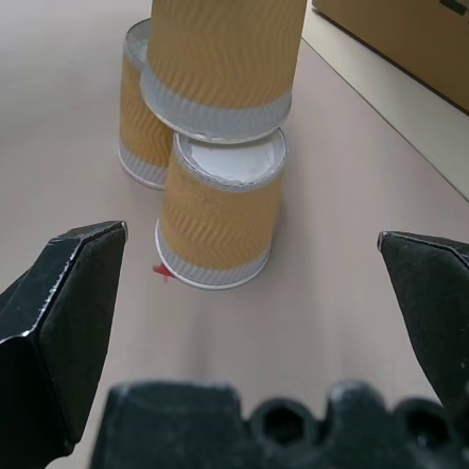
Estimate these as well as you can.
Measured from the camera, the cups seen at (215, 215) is 0.19 m away.
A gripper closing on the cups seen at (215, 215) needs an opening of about 0.06 m.
